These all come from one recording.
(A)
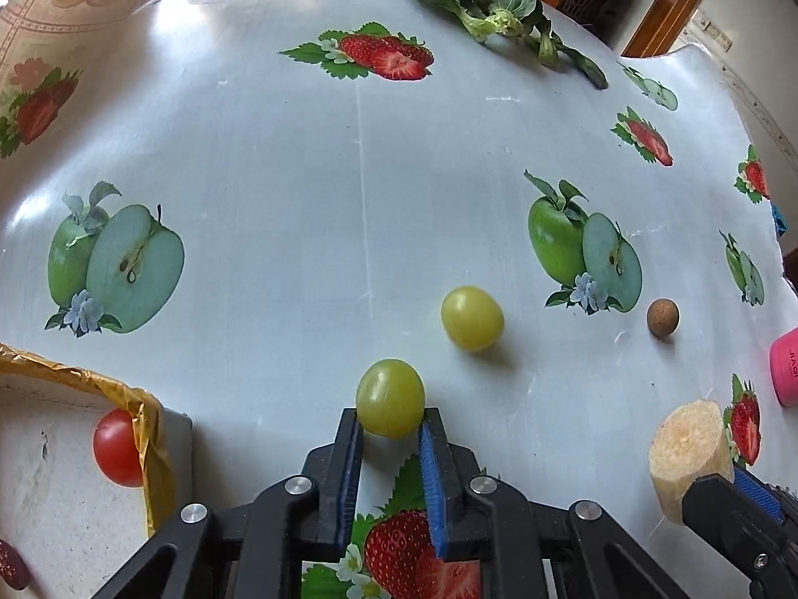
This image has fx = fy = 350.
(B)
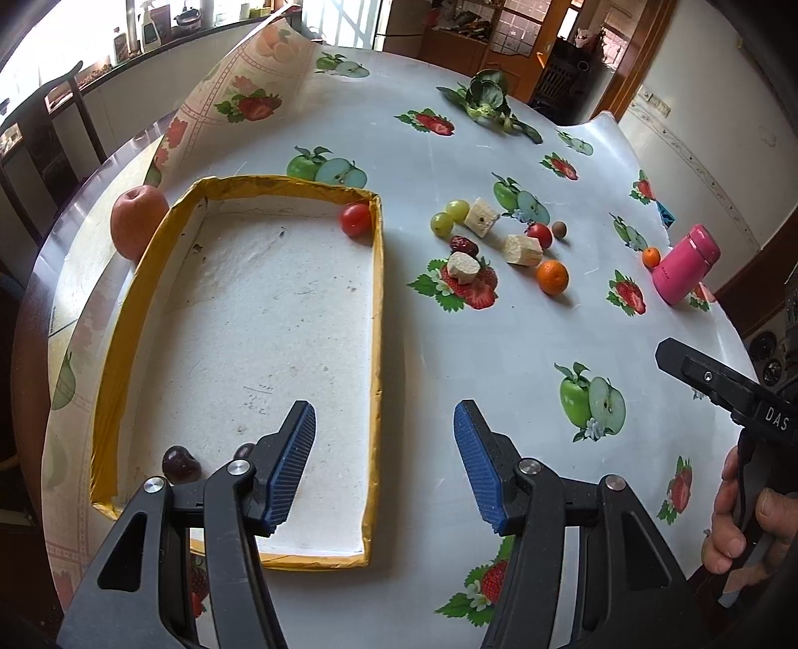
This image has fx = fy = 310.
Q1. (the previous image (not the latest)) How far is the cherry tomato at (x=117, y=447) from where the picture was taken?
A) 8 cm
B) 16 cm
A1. A

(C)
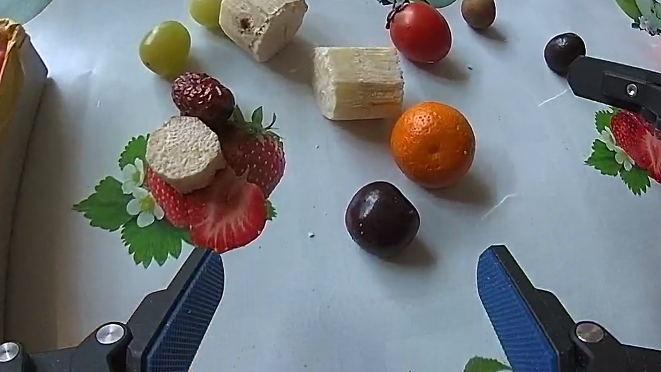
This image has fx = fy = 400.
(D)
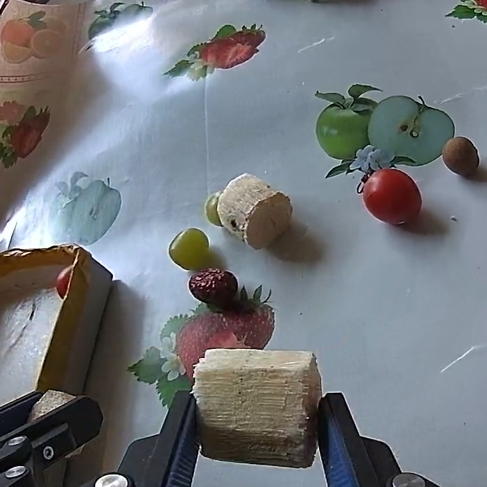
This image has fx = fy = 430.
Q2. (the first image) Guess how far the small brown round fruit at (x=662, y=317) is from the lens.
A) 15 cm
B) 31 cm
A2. A

